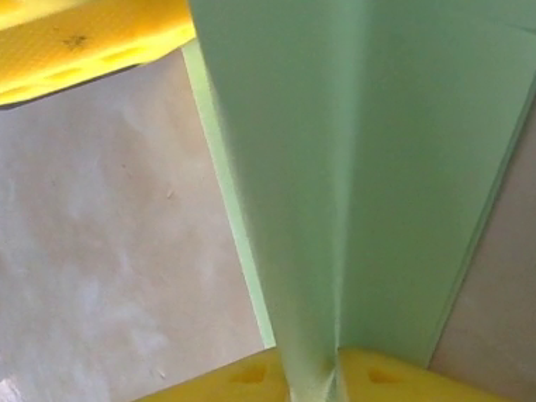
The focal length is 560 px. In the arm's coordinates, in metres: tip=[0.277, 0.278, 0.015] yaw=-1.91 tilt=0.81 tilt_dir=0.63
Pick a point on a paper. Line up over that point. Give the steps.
Paper: pixel (431, 34)
Spot straight below the gripper: (327, 372)
Error right in the picture: about 0.019 m
Error up in the picture: about 0.055 m
Picture right, in the arm's axes = (cos(yaw), sin(yaw)) = (cos(-1.91), sin(-1.91)) = (-0.333, -0.943)
Picture up, in the arm's axes = (-sin(yaw), cos(yaw)) = (0.943, -0.333)
Move = error right * picture right + error up * picture up = 0.019 * (-0.333, -0.943) + 0.055 * (0.943, -0.333) = (0.046, -0.036) m
Target = tip + move = (0.277, 0.278) + (0.046, -0.036) = (0.323, 0.242) m
Length of the move = sqrt(0.046^2 + (-0.036)^2) = 0.058 m
Lined up to begin with (within 0.02 m)? 0.058 >= 0.02, so no
